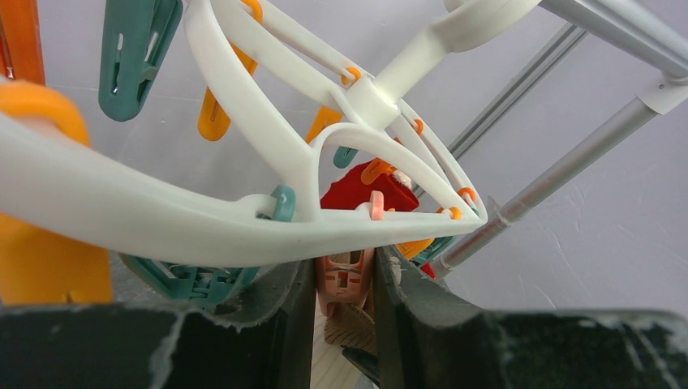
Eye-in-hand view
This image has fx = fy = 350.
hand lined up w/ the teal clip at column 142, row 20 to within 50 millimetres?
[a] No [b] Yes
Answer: a
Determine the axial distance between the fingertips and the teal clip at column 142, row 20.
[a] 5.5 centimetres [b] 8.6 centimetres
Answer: a
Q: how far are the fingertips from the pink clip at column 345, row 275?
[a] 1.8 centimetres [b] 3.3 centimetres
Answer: b
